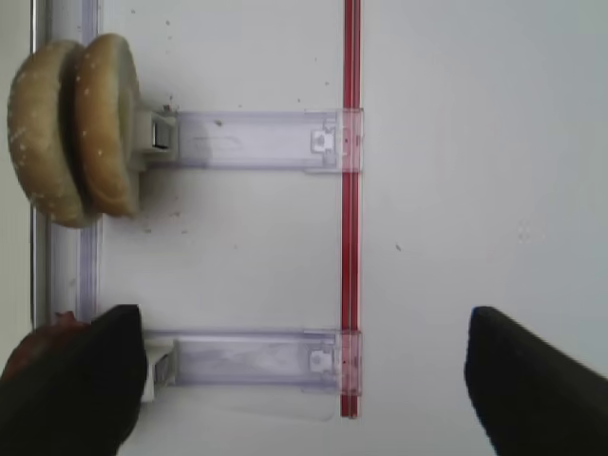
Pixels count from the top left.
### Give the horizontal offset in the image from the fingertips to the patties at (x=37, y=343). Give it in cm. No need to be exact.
Left by 13 centimetres

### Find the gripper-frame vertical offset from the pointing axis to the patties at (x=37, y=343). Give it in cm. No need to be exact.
Down by 7 centimetres

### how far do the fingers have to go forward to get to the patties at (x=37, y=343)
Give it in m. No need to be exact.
0.10 metres

